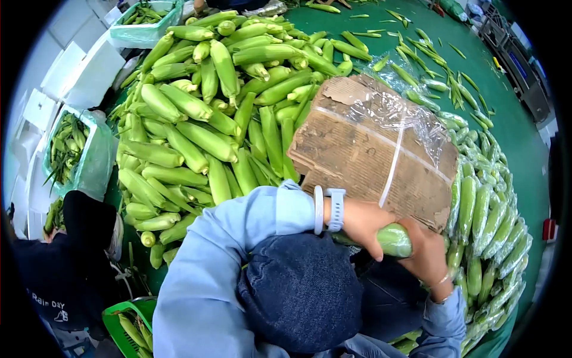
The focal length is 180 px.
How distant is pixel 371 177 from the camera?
371mm

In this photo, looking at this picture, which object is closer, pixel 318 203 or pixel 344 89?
pixel 318 203

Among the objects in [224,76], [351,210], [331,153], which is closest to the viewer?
[351,210]

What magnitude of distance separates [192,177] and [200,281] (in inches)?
15.31

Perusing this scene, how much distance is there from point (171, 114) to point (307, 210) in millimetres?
434

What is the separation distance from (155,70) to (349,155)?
2.242ft

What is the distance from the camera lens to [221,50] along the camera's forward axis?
433mm

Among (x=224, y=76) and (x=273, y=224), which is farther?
(x=224, y=76)

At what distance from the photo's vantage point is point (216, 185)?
49.9 centimetres

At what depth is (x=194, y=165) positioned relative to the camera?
0.47 metres

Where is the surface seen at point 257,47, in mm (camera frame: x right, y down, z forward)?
(-79, -398, 447)

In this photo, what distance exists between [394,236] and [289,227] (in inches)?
6.76

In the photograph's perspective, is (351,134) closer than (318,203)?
No

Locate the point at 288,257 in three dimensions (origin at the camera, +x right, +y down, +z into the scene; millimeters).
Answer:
(4, 73, 159)

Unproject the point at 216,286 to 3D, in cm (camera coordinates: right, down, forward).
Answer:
(-6.6, 10.4, 14.7)

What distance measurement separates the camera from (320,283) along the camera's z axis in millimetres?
124

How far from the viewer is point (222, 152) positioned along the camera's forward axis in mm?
512

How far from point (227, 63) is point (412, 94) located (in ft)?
2.71

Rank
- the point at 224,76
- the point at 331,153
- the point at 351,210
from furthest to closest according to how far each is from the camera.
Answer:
the point at 224,76
the point at 331,153
the point at 351,210

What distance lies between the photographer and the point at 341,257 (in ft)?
0.52

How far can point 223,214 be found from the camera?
0.824 feet

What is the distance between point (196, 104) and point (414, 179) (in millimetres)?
613

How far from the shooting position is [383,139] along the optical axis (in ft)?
1.27
